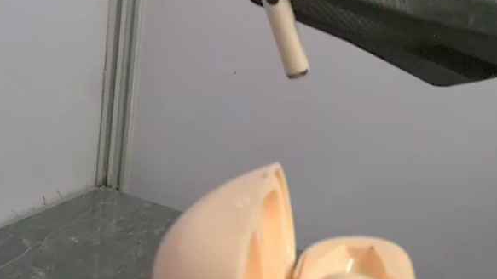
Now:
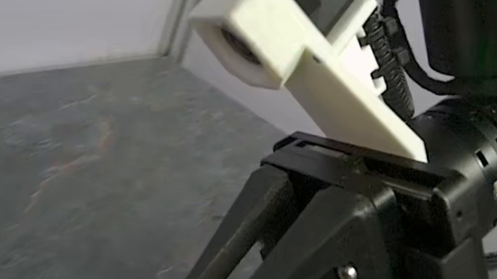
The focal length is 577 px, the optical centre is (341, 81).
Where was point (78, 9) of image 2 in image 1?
[1, 168]
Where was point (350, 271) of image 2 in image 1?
moved
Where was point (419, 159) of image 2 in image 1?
moved
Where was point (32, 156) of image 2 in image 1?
out of view
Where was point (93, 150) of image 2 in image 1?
out of view
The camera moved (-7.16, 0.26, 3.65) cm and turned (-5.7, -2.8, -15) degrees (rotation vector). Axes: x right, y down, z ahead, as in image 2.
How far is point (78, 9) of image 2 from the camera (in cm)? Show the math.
Same point in image 1: (1, 168)
Lens distortion: small, but non-square pixels can throw off triangulation
Estimated depth ≈ 70.6 cm
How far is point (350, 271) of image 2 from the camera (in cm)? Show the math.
Same point in image 1: it moved, so can't triangulate
Estimated depth ≈ 18.5 cm
